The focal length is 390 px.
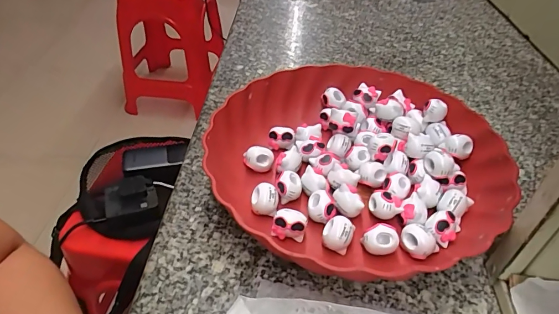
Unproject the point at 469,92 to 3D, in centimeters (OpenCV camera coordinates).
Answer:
(22.9, -7.8, 46.9)

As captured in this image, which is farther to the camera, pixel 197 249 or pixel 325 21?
pixel 325 21

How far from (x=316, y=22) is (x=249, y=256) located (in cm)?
44.1

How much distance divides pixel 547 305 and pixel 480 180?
0.359 ft

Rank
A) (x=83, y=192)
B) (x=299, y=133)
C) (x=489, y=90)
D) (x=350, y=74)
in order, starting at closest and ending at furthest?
(x=299, y=133) → (x=350, y=74) → (x=489, y=90) → (x=83, y=192)

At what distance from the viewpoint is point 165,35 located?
6.643 feet

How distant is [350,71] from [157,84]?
56.90 inches

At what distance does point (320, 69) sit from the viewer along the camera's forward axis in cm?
40.9

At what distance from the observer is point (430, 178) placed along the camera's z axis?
323 mm

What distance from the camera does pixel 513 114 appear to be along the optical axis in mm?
436

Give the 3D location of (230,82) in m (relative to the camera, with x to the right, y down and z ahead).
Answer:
(-0.060, -0.093, 0.479)

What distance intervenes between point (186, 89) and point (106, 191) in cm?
112.0

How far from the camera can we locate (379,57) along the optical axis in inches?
21.08

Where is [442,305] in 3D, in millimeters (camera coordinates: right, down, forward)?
(111, 101, 265)

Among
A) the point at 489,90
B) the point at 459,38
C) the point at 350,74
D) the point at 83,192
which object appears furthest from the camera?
the point at 83,192

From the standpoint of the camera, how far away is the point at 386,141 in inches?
13.30

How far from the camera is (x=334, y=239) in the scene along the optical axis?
0.281 m

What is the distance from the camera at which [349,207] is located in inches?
12.06

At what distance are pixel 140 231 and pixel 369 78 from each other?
0.429 meters

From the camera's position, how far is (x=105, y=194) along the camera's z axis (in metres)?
0.639

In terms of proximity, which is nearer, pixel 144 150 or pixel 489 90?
pixel 489 90

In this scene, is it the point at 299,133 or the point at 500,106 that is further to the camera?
the point at 500,106

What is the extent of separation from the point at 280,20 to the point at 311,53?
0.408ft
